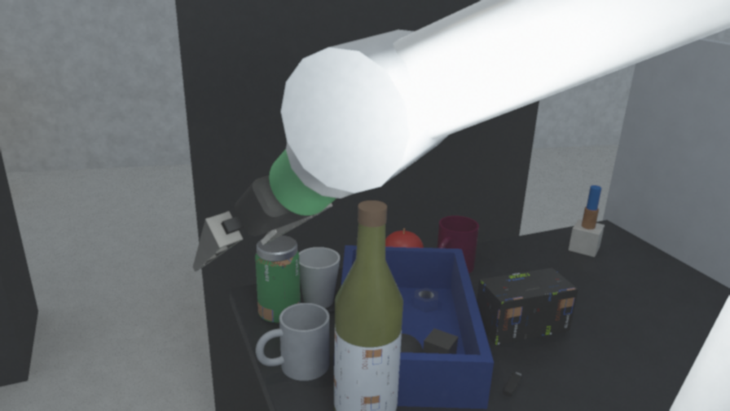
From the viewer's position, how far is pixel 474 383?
2.475ft

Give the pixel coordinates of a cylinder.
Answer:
(590, 218)

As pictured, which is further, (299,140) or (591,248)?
(591,248)

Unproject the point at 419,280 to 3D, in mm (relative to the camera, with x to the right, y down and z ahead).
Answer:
(94, 129, 1025)

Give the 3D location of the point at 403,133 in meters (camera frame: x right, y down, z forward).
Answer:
(0.021, -0.040, 0.327)

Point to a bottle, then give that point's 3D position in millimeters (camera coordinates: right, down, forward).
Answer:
[368, 322], at (4, 124, 627)

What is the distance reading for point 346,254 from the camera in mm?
987

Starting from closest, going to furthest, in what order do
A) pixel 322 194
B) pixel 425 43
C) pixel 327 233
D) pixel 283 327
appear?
pixel 425 43 → pixel 322 194 → pixel 283 327 → pixel 327 233

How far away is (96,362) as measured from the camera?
78.46 inches

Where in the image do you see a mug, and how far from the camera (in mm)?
(301,345), 787 mm

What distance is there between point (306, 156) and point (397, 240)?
2.314 feet

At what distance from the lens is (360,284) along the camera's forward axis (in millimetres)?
628

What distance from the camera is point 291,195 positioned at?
1.437 feet

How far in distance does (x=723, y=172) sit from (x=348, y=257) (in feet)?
2.235

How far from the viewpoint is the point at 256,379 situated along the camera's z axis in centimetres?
150.5

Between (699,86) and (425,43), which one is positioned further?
(699,86)

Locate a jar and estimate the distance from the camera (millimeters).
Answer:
(277, 276), 889 millimeters

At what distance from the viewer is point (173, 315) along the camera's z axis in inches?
88.74

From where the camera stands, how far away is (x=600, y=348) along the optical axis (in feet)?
2.931

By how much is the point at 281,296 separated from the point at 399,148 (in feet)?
2.018

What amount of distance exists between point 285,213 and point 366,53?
0.559ft
